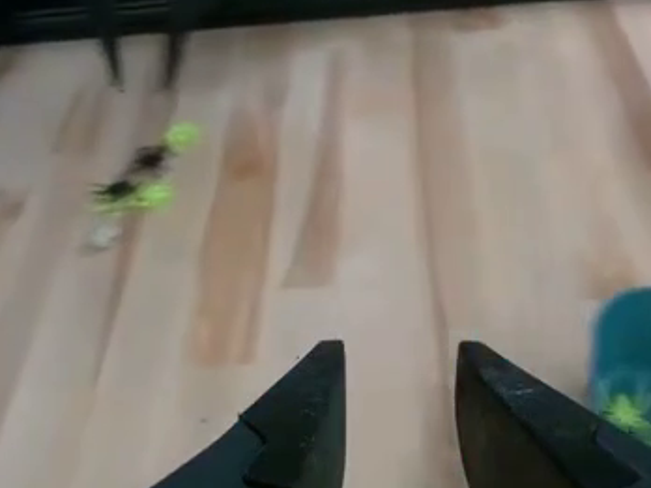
Input: What's the distance to the spot at pixel (376, 444) from the camera position in millimetres? Digits only.
Output: 290
Input: How far does the spot at pixel (251, 352) lie from the point of view of this shot in millimetres? Digits only.
Output: 332
Input: Range to the spot at pixel (543, 114) in millimetres? Digits only.
Output: 422
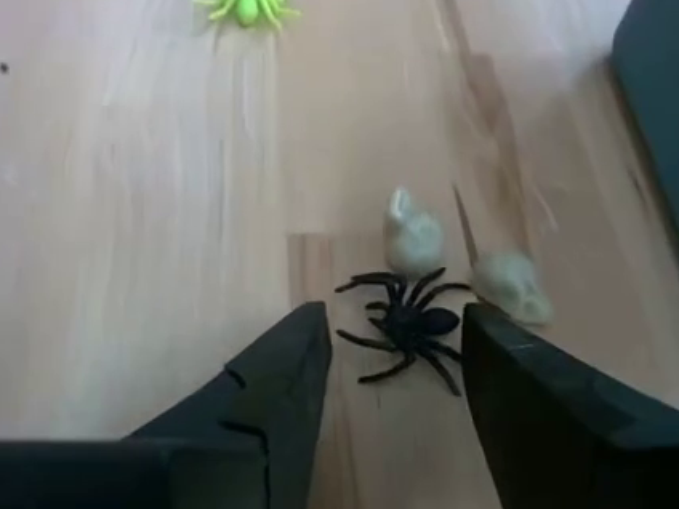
Input: What's the distance to the spot at pixel (194, 77) from the camera position in millimetres? Digits only.
Output: 125
Input: How far does the spot at pixel (636, 424) lie from the point of view of this shot in millimetres? Digits only.
Output: 60
Input: Range to the spot at pixel (486, 213) in millimetres? Digits only.
Output: 123
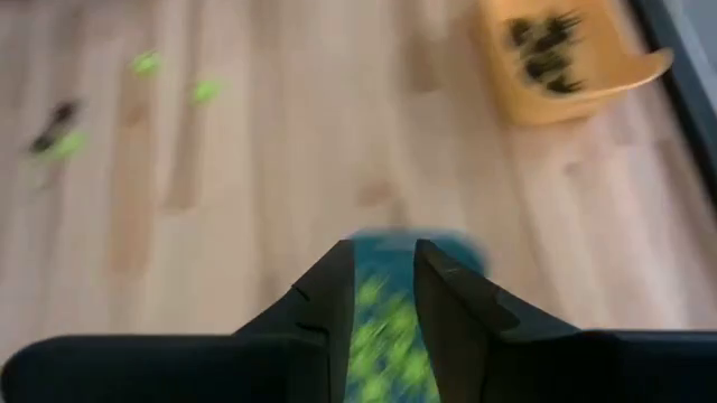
Input: What's the distance to the spot at pixel (18, 181) from the camera position in millimetres? Digits only.
Output: 337
Input: How far does the spot at pixel (47, 310) lie from the point of view of this shot in millimetres? Digits only.
Output: 299
Input: Range to the spot at pixel (66, 38) in millimetres? Digits only.
Output: 383
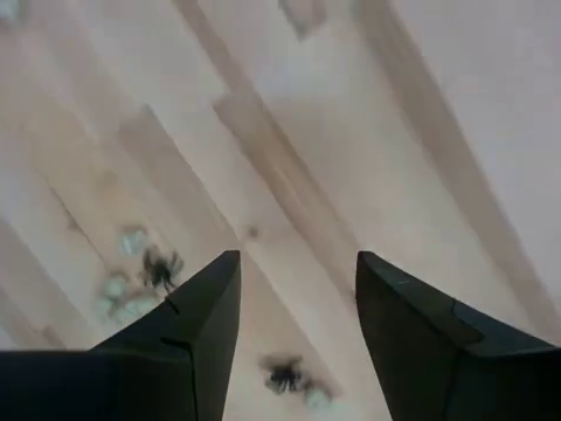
Input: What's the distance to the spot at pixel (177, 232) from the camera position in millimetres? Digits only.
Output: 227
Input: How far does the spot at pixel (449, 273) lie from the point of view of this shot in millimetres? Digits only.
Output: 208
Input: Range to the spot at pixel (445, 313) in millimetres? Digits only.
Output: 71
